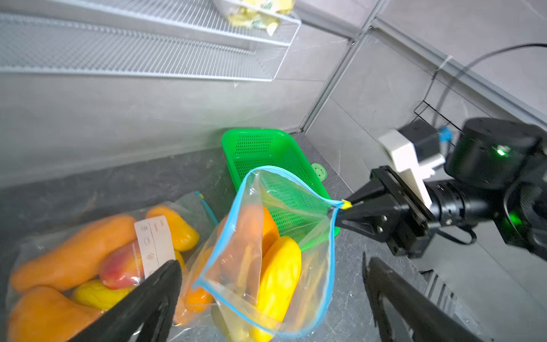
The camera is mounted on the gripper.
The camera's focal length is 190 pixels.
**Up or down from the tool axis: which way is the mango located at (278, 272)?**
In the end effector's frame, the vertical direction toward the mango located at (278, 272) is down.

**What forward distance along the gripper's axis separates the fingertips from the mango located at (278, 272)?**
About 9.7 cm.

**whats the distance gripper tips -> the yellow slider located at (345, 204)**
It's 17.6 cm.

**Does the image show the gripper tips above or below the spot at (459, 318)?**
In the image, the gripper tips are above the spot at (459, 318).

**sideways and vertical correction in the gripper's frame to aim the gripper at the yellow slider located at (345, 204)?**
The gripper should go 9.3 cm right and 6.6 cm down.

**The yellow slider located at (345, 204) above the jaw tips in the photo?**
Yes.

